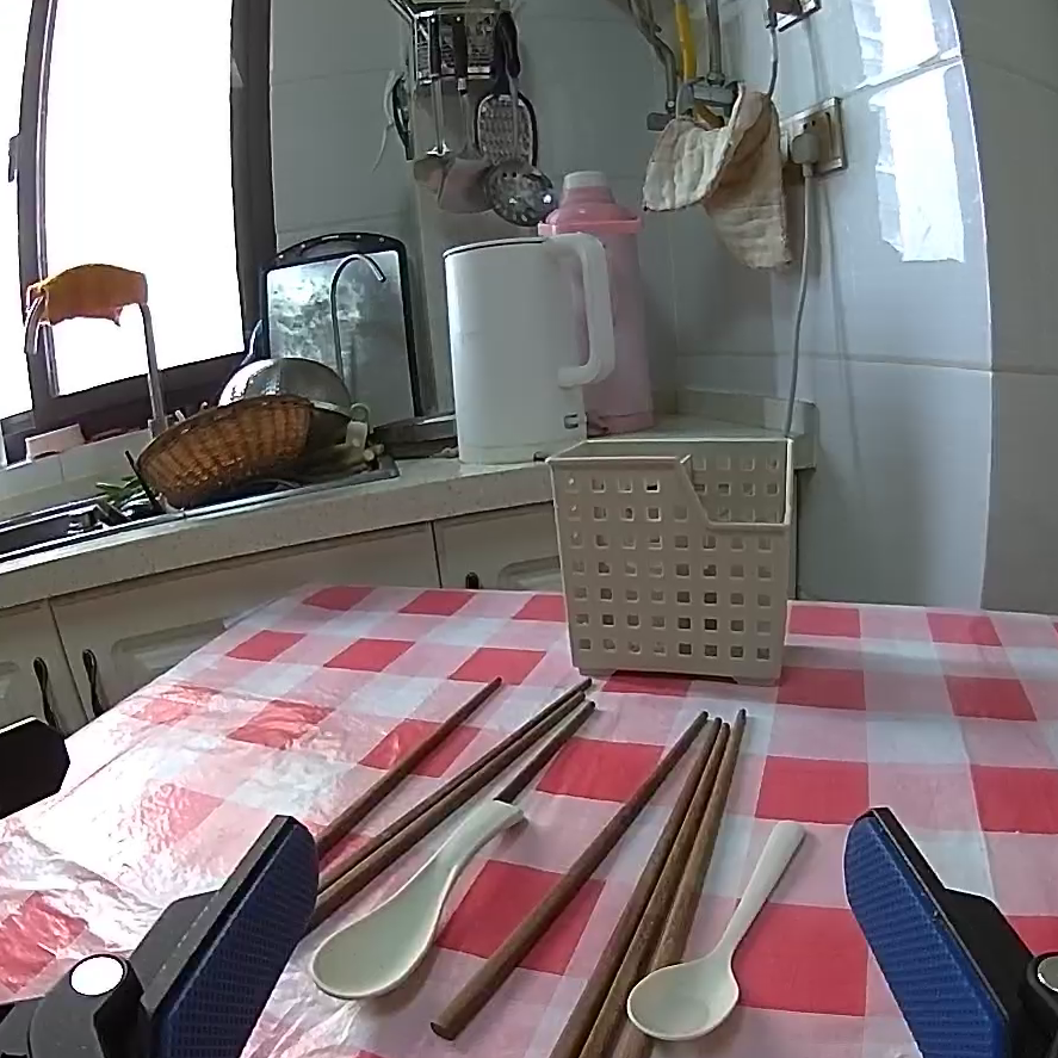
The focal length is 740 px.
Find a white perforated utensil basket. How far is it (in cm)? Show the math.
Position in the image: (675, 539)
Opposite edges: (561, 560), (793, 560)
Size in the image = 793 - 561 = 232 px
Real size ~ 14.8 cm
Distance = focal length * real size / size in the image = 740 * 14.8 / 232 = 47.2 cm
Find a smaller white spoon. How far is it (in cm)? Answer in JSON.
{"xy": [675, 1002], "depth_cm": 24.0}
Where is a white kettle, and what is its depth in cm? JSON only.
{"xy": [517, 335], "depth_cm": 74.9}
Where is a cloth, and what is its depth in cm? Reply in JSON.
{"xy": [729, 168], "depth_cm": 74.0}
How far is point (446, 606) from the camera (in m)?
0.655
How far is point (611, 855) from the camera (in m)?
0.327
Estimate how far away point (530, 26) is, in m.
0.886
